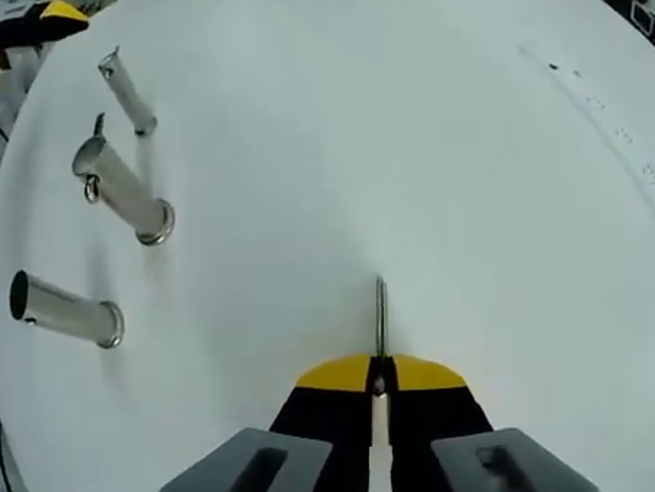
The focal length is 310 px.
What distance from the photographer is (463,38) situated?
0.206 meters

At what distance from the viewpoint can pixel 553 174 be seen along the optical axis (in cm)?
15.4

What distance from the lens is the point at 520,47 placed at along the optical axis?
8.09 inches

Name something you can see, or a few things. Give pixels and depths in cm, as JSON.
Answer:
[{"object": "cotter pin", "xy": [380, 314], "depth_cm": 13.1}]

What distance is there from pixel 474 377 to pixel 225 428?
0.114 meters

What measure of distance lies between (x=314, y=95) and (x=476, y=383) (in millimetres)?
185

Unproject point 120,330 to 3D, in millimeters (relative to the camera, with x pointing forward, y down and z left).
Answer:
(131, 46, 110)

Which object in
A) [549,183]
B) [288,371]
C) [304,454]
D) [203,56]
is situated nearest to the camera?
[304,454]

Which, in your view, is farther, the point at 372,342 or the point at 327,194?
the point at 327,194

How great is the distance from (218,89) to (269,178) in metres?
0.090

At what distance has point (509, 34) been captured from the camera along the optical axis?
0.702 ft

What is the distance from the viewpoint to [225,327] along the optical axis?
0.435 ft

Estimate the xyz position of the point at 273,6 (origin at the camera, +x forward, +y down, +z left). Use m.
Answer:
(0.230, -0.227, 0.061)

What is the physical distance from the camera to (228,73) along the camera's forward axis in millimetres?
192

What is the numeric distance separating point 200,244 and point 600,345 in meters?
0.223

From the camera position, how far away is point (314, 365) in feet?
0.413

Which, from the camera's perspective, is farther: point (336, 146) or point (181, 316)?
point (336, 146)

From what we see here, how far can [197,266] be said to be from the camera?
0.143 m
